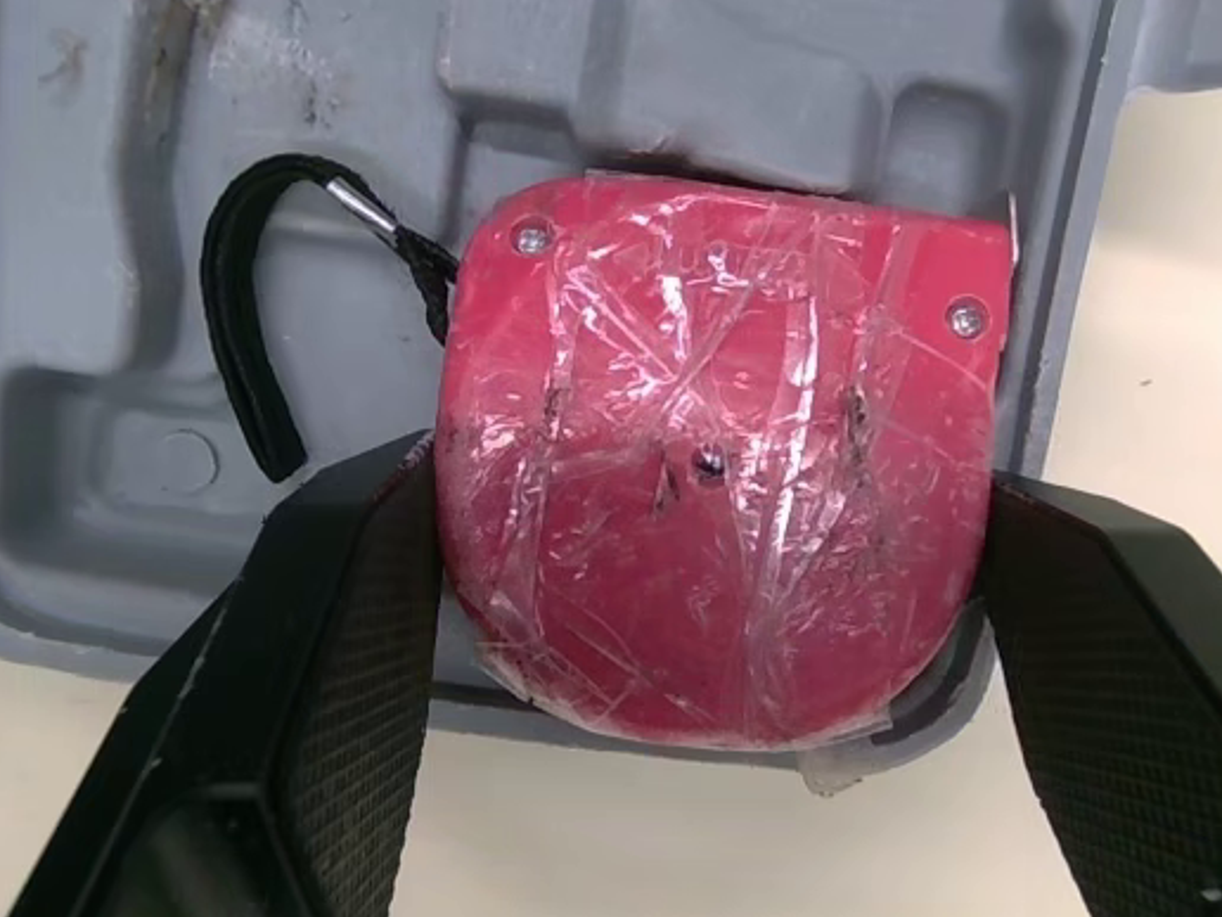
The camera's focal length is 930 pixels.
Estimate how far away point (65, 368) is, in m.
0.10
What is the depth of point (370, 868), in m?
0.07
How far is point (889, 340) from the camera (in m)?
0.09
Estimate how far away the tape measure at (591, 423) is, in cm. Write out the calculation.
True span ~ 5.5 cm
Edges: (560, 713), (618, 176)
Apparent span = sqrt((618 - 560)**2 + (713 - 176)**2) = 540 px
Depth = focal length * true span / apparent span = 930 * 5.5 / 540 = 9.5 cm
